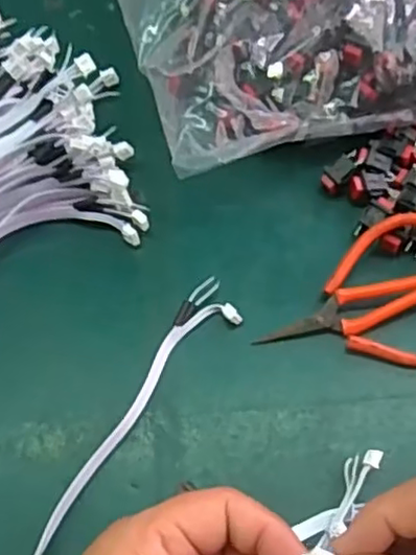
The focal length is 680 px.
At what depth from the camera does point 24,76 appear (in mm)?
405

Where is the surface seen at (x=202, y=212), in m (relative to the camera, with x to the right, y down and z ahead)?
(-0.003, -0.035, 0.384)

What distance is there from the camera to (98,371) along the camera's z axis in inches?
13.39

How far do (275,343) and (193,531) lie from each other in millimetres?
140

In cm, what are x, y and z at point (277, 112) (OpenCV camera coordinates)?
(3.7, -8.6, 37.2)

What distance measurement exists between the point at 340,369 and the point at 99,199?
0.156m

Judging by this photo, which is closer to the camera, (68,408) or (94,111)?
(68,408)

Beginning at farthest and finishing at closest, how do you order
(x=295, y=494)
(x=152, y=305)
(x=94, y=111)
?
(x=94, y=111) → (x=152, y=305) → (x=295, y=494)

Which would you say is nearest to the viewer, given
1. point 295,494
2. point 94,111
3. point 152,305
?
point 295,494

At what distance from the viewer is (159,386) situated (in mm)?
341

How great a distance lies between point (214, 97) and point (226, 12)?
0.056 meters

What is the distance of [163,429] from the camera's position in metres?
0.331

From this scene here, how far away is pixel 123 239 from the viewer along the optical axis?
14.91 inches

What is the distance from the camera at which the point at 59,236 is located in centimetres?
38.5

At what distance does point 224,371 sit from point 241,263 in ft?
0.205

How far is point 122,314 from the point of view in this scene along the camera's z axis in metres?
0.356

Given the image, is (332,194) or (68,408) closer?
(68,408)

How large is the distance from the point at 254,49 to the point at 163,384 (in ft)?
0.589

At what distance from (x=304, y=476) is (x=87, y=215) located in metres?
0.182

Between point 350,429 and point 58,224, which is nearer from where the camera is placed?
point 350,429

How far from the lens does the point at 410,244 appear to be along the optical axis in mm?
366

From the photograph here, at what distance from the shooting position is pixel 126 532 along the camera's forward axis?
224mm

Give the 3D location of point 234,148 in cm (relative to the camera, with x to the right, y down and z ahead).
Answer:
(1.4, -6.5, 36.3)
